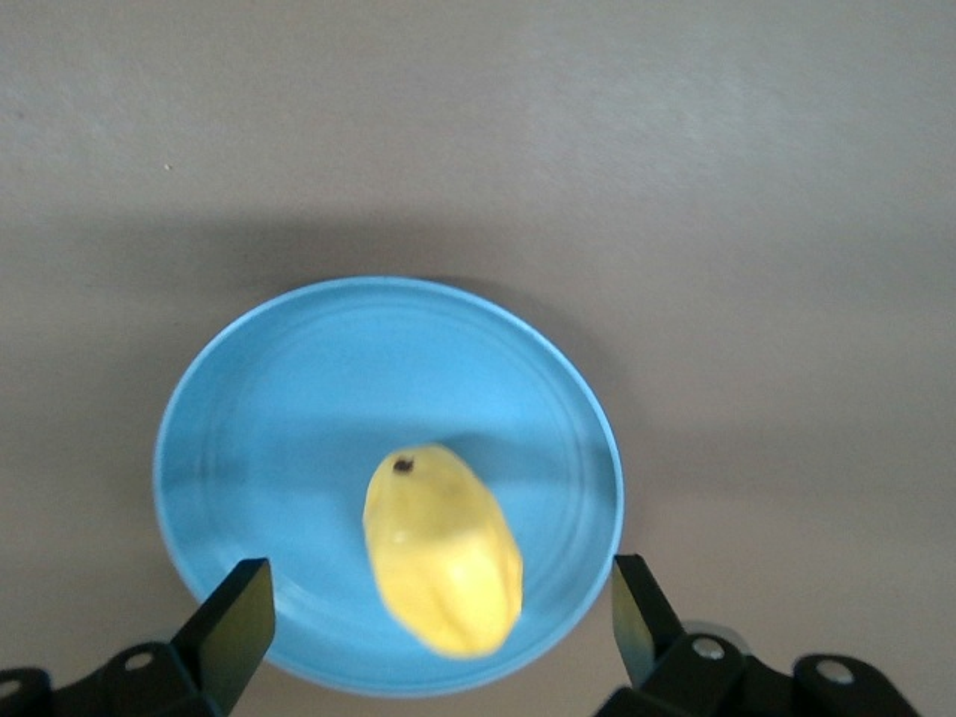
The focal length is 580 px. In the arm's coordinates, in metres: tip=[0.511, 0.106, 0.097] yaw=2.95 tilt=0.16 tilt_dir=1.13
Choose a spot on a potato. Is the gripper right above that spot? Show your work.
Potato: pixel (442, 547)
Spot straight below the gripper: (458, 472)
Offset right in the image ~ -0.005 m
Offset up in the image ~ -0.020 m
Image right, in the arm's axes = (cos(yaw), sin(yaw)) = (cos(2.95), sin(2.95)) = (-0.982, 0.190)
Image up, in the arm's axes = (-sin(yaw), cos(yaw)) = (-0.190, -0.982)
Move = offset right * image right + offset up * image up = -0.005 * (-0.982, 0.190) + (-0.020) * (-0.190, -0.982) = (0.009, 0.019) m
Target = tip + move = (0.511, 0.106) + (0.009, 0.019) = (0.520, 0.125) m
Length of the move = sqrt(0.009**2 + 0.019**2) = 0.021 m
Lined up (within 0.02 m)? 0.021 >= 0.02, so no
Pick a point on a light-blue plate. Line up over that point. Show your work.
Light-blue plate: pixel (254, 447)
Spot straight below the gripper: (458, 472)
Offset right in the image ~ -0.092 m
Offset up in the image ~ -0.003 m
Image right, in the arm's axes = (cos(yaw), sin(yaw)) = (cos(2.95), sin(2.95)) = (-0.982, 0.190)
Image up, in the arm's axes = (-sin(yaw), cos(yaw)) = (-0.190, -0.982)
Move = offset right * image right + offset up * image up = -0.092 * (-0.982, 0.190) + (-0.003) * (-0.190, -0.982) = (0.091, -0.015) m
Target = tip + move = (0.511, 0.106) + (0.091, -0.015) = (0.602, 0.091) m
Length of the move = sqrt(0.091**2 + (-0.015)**2) = 0.092 m
Lined up before moving (within 0.02 m)? 0.092 >= 0.02, so no
